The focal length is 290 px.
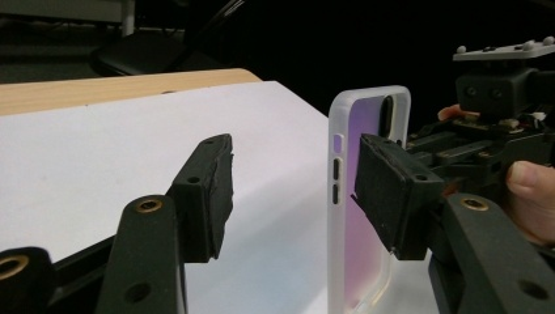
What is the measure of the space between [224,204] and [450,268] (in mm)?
69

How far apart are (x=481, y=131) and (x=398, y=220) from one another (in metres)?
0.188

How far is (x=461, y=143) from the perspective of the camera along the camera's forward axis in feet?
0.715

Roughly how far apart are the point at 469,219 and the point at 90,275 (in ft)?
0.293

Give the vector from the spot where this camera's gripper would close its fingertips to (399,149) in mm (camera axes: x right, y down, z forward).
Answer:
(31, -4, -17)

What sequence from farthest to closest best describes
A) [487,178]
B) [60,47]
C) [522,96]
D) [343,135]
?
1. [60,47]
2. [522,96]
3. [487,178]
4. [343,135]

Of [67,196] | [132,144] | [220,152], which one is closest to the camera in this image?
[220,152]

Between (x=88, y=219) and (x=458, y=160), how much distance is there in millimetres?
307

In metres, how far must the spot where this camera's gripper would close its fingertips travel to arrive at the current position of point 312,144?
0.383

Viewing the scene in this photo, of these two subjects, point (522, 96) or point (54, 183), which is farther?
point (54, 183)

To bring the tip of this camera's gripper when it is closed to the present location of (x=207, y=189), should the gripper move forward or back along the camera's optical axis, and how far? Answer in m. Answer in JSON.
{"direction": "back", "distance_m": 0.031}

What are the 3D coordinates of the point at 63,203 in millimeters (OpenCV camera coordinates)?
(-198, 43, 261)

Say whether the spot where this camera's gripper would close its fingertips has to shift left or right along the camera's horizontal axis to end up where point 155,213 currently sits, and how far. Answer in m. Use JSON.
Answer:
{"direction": "left", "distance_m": 0.040}

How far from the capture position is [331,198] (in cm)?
14.7

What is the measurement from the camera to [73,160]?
0.982ft

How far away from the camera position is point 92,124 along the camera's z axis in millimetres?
347

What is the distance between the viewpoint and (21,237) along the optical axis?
0.747 ft

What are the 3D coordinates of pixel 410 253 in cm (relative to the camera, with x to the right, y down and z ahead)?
(3.8, 2.8, 8.1)

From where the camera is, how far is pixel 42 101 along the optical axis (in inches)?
14.43

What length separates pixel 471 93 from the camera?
234 mm

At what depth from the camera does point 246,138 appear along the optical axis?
438 millimetres

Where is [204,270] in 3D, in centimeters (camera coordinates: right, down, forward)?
(-6.7, 10.4, 26.1)

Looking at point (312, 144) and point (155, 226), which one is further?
point (312, 144)

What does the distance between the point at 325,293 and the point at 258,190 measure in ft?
0.467

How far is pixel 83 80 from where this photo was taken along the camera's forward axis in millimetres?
432

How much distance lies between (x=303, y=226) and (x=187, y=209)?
276 millimetres

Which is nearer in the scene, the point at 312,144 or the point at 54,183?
the point at 54,183
